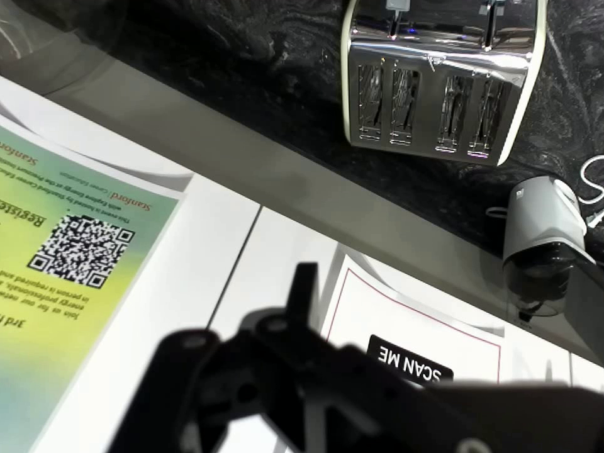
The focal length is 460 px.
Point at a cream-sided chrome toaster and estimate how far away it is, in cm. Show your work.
Location: (441, 57)
Edges: (342, 82), (534, 82)
Size in pixels = 534 − 342 = 192 px
True size ≈ 26.9 cm
Distance from the camera = focal length × true size / size in pixels = 460 × 26.9 / 192 = 64.4 cm
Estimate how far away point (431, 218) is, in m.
1.00
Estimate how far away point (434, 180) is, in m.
1.03
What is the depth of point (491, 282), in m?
1.00
